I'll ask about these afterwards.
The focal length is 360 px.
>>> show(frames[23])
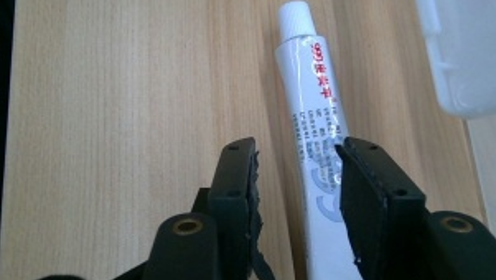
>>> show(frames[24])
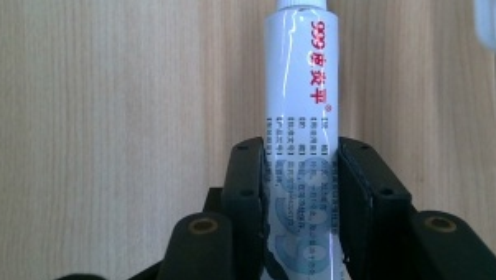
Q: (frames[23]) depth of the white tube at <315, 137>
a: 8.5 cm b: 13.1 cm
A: b
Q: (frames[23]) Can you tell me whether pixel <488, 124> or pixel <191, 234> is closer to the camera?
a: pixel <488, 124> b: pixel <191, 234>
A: b
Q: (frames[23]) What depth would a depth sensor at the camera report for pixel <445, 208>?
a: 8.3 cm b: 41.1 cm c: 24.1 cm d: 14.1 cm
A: d
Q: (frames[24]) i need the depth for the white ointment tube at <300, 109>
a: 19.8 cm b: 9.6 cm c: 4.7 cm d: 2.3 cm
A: b
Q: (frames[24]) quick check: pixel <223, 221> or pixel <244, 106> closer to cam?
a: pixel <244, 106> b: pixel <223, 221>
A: b
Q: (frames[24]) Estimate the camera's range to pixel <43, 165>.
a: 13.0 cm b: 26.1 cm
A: a
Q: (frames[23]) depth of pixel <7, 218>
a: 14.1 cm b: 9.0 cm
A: a
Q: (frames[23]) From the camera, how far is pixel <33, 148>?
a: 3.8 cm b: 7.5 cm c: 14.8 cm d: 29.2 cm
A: c
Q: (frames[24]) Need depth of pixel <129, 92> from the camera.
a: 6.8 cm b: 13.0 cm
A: b
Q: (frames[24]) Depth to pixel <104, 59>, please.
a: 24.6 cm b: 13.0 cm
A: b
